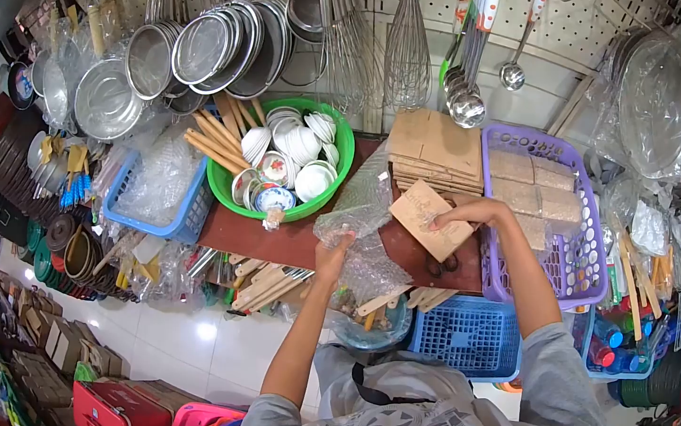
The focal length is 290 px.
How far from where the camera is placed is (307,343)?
438 mm

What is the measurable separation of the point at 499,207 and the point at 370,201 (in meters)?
0.28

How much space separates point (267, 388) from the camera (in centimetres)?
38.4

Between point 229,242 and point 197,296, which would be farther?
point 197,296

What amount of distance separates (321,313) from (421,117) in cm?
48.4

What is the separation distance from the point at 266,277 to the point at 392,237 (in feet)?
1.79

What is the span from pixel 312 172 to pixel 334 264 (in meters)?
0.21

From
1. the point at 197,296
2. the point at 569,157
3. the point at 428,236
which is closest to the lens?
the point at 428,236

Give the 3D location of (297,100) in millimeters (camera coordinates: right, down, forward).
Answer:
(-124, -311, 763)

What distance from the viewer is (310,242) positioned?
687 millimetres

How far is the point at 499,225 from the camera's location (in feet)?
1.39

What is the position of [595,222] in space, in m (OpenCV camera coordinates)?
(0.607, 0.029, 0.497)

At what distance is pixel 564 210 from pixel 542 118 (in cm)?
25.7

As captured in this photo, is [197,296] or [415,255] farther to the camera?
[197,296]

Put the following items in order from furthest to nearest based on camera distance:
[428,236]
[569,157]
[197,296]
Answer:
[197,296] > [569,157] > [428,236]

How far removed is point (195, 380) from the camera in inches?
49.37

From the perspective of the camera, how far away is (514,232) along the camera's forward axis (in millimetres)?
396

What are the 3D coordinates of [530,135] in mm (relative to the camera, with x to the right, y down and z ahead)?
(521, -212, 658)

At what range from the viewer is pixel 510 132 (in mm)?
670

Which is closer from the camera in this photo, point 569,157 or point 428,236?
point 428,236

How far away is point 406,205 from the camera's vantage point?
1.643 ft

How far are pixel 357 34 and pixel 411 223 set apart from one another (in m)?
0.39

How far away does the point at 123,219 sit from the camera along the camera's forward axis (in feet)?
1.87
